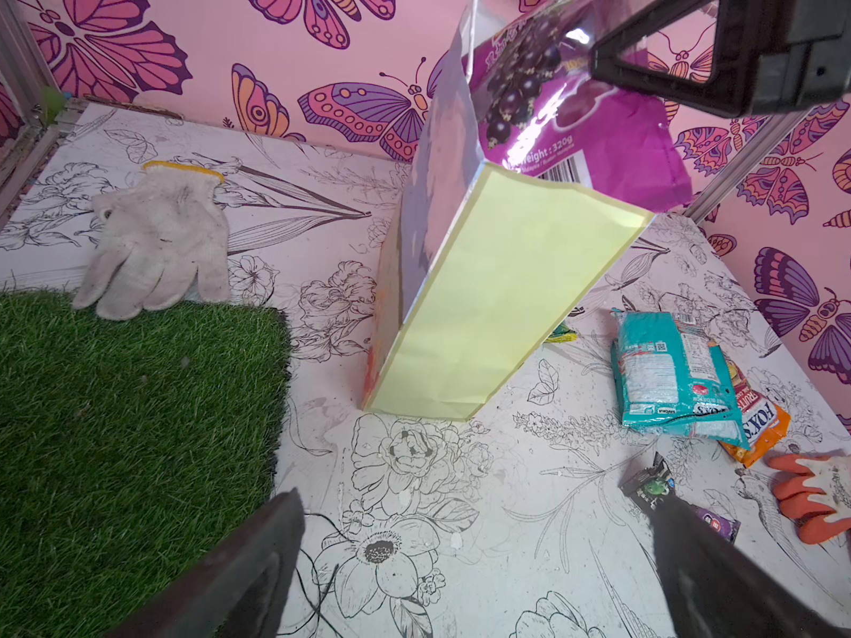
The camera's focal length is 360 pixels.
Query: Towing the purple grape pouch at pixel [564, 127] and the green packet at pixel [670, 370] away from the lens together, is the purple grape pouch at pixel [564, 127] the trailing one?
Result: yes
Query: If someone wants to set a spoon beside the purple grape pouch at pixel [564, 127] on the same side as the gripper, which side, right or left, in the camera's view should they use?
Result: left
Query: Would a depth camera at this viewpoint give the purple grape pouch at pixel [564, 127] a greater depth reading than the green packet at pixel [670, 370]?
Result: no
